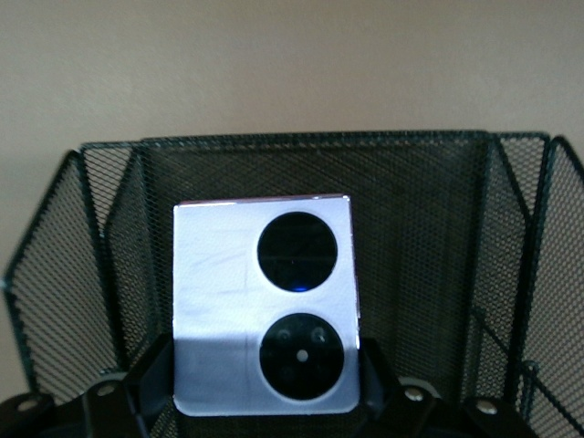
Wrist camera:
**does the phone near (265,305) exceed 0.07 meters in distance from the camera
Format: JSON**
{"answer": true}

